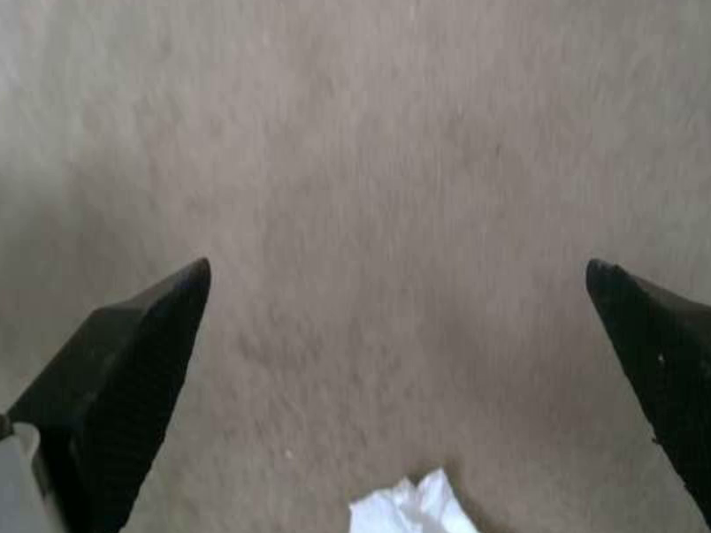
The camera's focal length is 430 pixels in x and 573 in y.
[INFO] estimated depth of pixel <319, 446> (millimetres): 270
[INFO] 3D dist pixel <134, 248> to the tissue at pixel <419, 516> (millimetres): 249
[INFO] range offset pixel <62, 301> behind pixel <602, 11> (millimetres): 70
